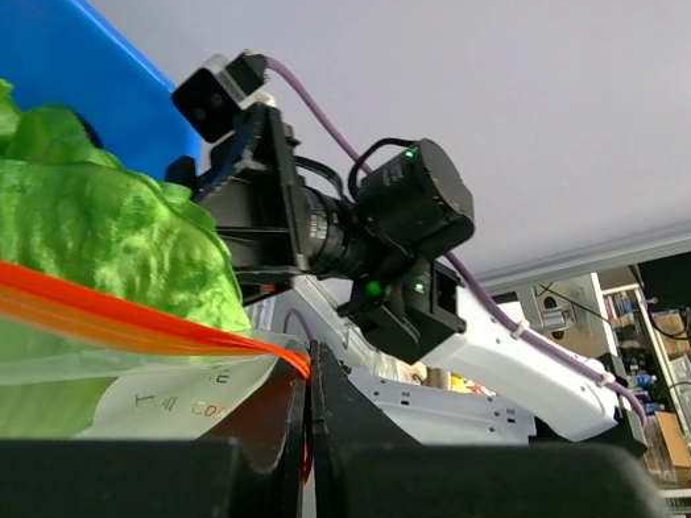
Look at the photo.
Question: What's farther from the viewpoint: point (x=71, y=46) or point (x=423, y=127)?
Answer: point (x=423, y=127)

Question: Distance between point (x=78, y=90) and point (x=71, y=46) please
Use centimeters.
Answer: 3.9 cm

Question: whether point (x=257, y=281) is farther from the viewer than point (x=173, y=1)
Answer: no

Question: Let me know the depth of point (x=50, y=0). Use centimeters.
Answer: 36.2 cm

